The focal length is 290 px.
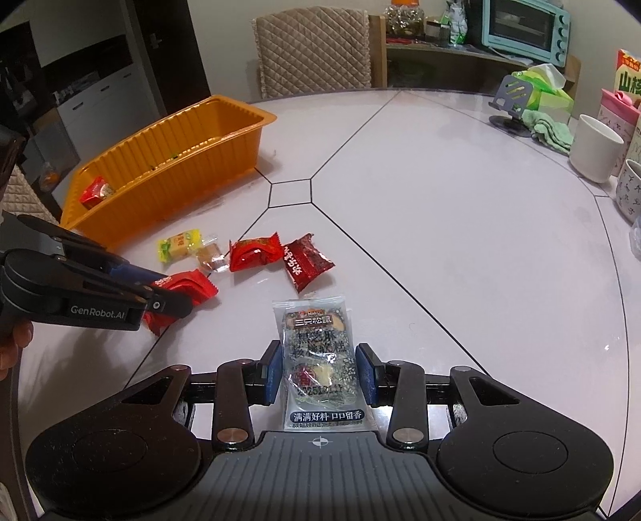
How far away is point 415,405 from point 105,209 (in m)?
0.32

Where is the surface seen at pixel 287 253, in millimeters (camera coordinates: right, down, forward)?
(-26, -18, 238)

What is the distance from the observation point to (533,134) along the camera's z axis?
14.70 inches

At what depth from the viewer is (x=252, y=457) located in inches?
2.01

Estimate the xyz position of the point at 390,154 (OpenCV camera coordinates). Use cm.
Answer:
(9.0, -15.6, 35.1)

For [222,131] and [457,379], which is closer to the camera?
[457,379]

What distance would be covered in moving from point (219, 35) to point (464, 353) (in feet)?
4.92

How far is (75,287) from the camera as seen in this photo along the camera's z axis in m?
0.11

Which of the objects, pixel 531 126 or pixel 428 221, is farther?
pixel 531 126

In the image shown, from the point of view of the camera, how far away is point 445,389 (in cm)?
8.4

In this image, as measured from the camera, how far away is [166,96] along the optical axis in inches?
95.98

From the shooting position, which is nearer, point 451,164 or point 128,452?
point 128,452

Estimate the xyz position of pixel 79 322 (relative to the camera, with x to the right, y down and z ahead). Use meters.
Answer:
(-0.120, 0.023, 0.112)

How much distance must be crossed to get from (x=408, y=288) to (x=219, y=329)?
5.81 inches

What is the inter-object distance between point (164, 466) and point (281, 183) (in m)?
0.32

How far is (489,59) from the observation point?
0.88 meters

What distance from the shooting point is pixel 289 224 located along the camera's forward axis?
282 millimetres

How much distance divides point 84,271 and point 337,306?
0.452ft

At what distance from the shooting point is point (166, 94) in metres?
2.42

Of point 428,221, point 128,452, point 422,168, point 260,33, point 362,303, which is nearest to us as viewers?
point 128,452

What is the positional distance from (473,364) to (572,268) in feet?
0.52

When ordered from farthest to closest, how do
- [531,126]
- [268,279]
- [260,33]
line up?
[260,33] → [531,126] → [268,279]

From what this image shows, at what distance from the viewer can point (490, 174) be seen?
1.021 ft
